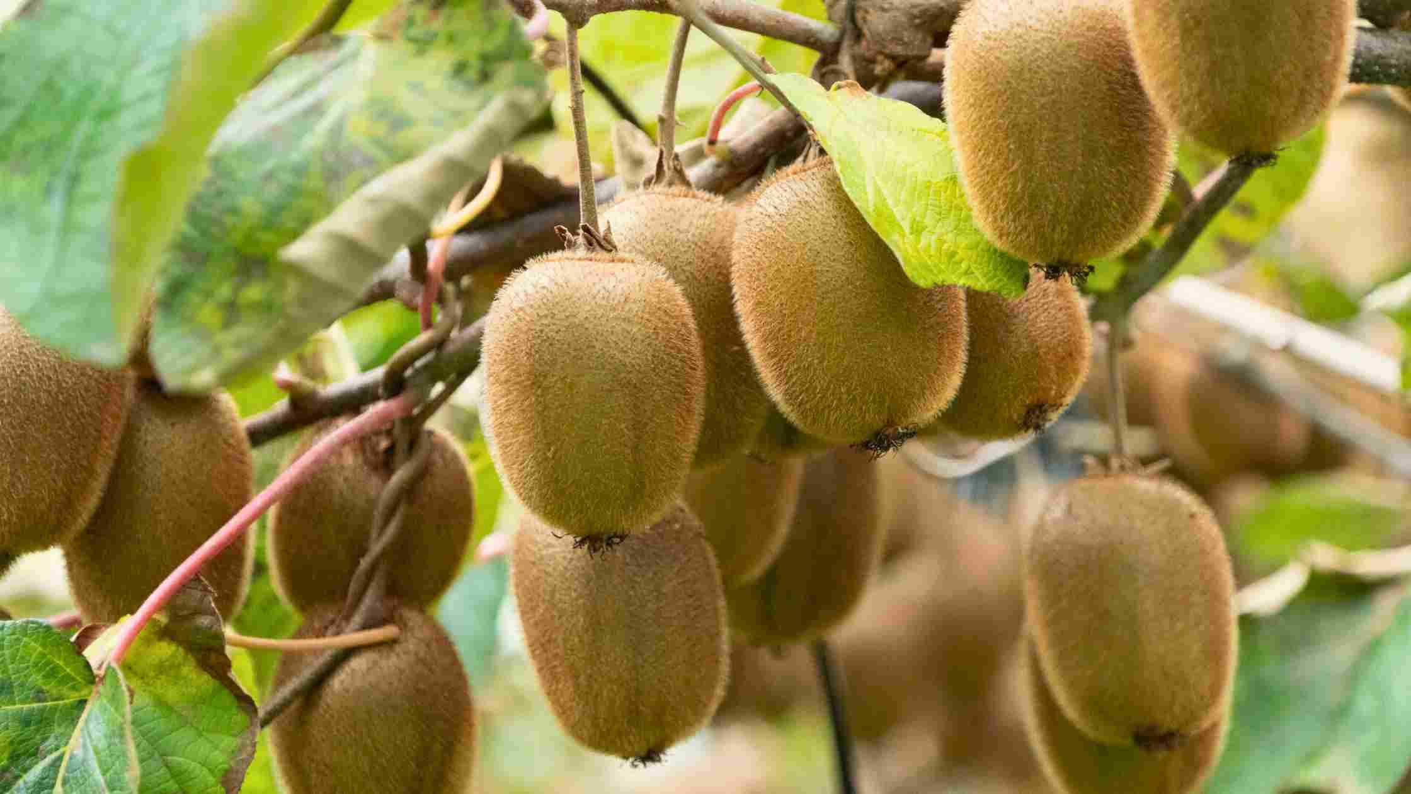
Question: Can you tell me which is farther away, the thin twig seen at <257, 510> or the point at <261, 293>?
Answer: The thin twig seen at <257, 510>.

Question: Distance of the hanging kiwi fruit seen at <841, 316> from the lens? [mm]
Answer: 531 mm.

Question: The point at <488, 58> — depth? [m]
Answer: 0.494 m.

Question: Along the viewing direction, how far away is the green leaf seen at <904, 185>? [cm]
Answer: 52.9 cm.

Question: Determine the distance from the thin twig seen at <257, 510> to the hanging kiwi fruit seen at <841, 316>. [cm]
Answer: 15.5 cm.

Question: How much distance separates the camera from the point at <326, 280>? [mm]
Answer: 472 mm.

